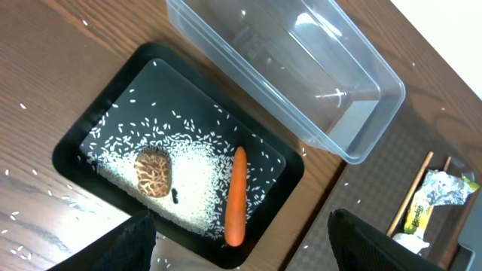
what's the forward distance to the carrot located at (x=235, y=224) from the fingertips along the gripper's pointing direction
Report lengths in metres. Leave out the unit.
0.181
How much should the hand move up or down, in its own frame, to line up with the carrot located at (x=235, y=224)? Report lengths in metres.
0.189 down
